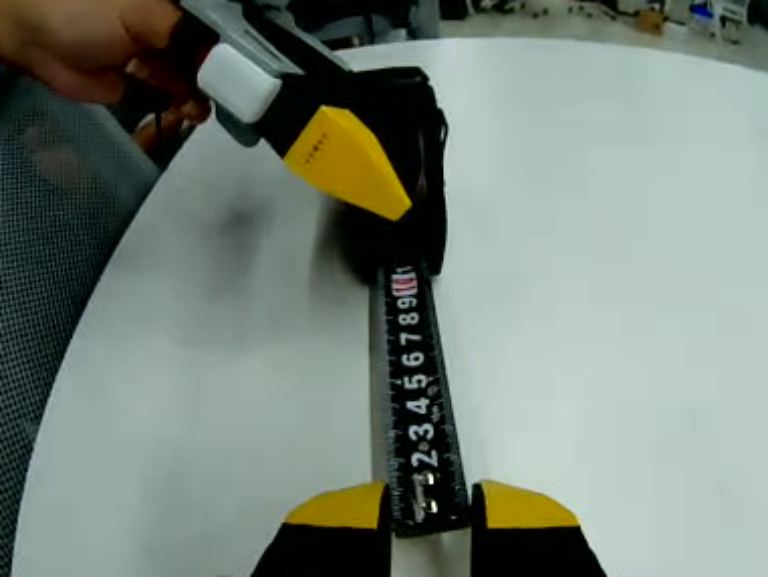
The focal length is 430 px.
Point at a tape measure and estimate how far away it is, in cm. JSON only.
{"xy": [412, 388], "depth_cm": 13.4}
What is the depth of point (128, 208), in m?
0.28
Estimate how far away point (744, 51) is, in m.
2.79
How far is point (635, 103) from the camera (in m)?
0.36
